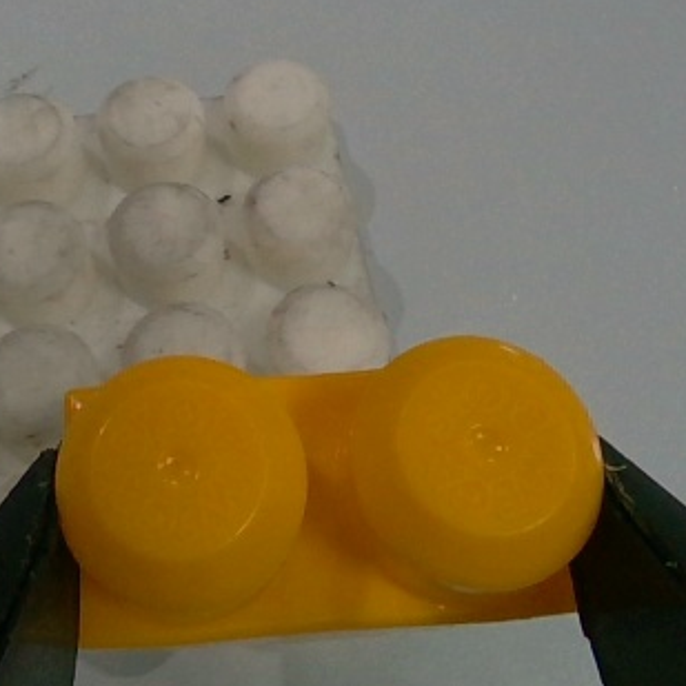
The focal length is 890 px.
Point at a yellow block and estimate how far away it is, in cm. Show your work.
Pixel: (238, 505)
Edge pixels: (61, 510), (601, 468)
Size in the image = √((601 − 61)² + (510 − 468)²) = 542 px
True size ≈ 5.2 cm
Distance = focal length × true size ÷ size in the image = 890 × 5.2 ÷ 542 = 8.5 cm
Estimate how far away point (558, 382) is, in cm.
8.9
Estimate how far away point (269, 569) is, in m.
0.083
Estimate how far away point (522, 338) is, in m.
0.217
